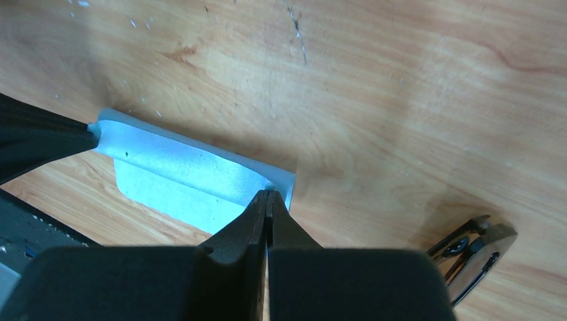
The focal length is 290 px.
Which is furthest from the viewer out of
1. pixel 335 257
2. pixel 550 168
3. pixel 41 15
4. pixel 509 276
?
pixel 41 15

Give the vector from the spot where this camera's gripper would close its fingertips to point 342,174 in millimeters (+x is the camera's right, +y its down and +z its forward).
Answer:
(40, -11, 11)

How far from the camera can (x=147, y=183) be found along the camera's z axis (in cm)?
20.1

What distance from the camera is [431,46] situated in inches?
4.82

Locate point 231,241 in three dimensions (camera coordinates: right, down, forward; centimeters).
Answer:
(-1.4, 2.3, 8.0)

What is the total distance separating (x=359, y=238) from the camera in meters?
0.172

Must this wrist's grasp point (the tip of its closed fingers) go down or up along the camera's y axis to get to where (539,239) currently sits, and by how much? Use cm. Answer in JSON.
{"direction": "down", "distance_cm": 1.9}

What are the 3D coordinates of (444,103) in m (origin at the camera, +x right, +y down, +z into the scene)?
(0.074, -0.025, 0.129)

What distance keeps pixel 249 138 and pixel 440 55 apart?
0.105 metres

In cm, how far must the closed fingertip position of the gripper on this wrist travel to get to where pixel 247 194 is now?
2.0

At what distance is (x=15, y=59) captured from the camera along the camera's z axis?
216mm

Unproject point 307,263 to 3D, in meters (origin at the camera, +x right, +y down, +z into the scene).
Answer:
(0.003, 0.012, 0.032)

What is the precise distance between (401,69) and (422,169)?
0.051 metres

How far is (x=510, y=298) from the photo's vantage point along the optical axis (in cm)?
15.3

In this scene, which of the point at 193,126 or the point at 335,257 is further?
the point at 193,126

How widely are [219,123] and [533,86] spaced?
0.500 feet

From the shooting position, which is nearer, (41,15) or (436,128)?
(436,128)

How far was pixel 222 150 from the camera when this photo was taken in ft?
0.574

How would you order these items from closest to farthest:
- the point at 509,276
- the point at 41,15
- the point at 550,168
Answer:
the point at 550,168, the point at 509,276, the point at 41,15

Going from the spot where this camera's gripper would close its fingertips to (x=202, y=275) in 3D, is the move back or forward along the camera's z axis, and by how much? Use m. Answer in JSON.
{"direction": "back", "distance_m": 0.113}

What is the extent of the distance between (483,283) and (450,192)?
0.192 ft

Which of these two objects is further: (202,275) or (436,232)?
(436,232)

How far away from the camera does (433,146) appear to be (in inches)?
5.43

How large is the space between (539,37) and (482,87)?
24 millimetres

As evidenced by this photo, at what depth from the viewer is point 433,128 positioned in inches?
5.30

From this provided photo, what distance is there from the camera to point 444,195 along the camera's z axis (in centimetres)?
14.5

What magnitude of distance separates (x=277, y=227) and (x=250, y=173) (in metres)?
0.073
